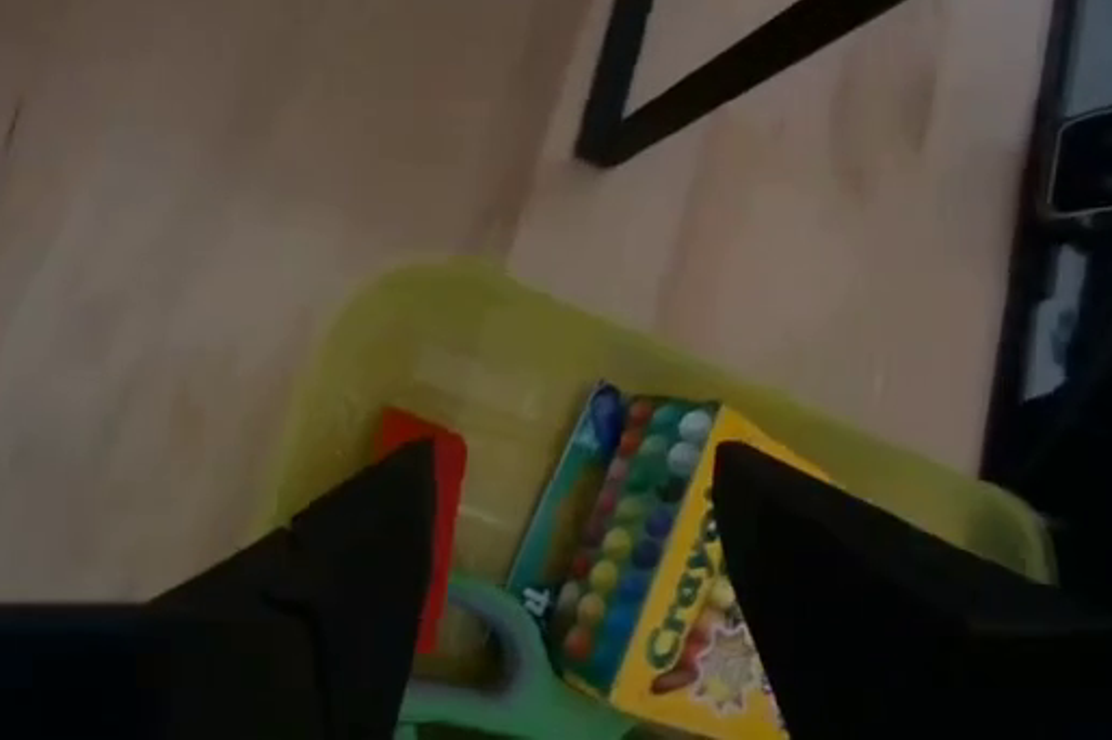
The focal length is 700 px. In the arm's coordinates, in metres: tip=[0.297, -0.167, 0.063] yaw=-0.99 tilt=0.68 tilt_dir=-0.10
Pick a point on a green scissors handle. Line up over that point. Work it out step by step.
Green scissors handle: at (483, 654)
Going straight down, the gripper lands at: (448, 479)
Offset right in the image ≈ 0.012 m
Offset up in the image ≈ -0.042 m
Image right, in the arm's axes = (cos(yaw), sin(yaw)) = (cos(-0.99), sin(-0.99)) = (0.549, -0.836)
Image up, in the arm's axes = (-sin(yaw), cos(yaw)) = (0.836, 0.549)
Move = offset right · image right + offset up · image up = 0.012 · (0.549, -0.836) + (-0.042) · (0.836, 0.549) = (-0.029, -0.033) m
New position = tip + move = (0.297, -0.167) + (-0.029, -0.033) = (0.268, -0.200) m
Length of the move = √((-0.029)² + (-0.033)²) = 0.044 m
Lined up before the move (within 0.02 m)? 0.044 ≥ 0.02, so no
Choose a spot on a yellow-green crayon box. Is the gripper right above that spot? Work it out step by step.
Yellow-green crayon box: at (658, 535)
Going straight down, the gripper lands at: (448, 479)
Offset right in the image ≈ 0.044 m
Offset up in the image ≈ -0.013 m
Image right, in the arm's axes = (cos(yaw), sin(yaw)) = (cos(-0.99), sin(-0.99)) = (0.549, -0.836)
Image up, in the arm's axes = (-sin(yaw), cos(yaw)) = (0.836, 0.549)
Move = offset right · image right + offset up · image up = 0.044 · (0.549, -0.836) + (-0.013) · (0.836, 0.549) = (0.013, -0.044) m
New position = tip + move = (0.297, -0.167) + (0.013, -0.044) = (0.310, -0.211) m
Length of the move = √(0.013² + (-0.044)²) = 0.046 m
Lined up (within 0.02 m)? 0.046 ≥ 0.02, so no
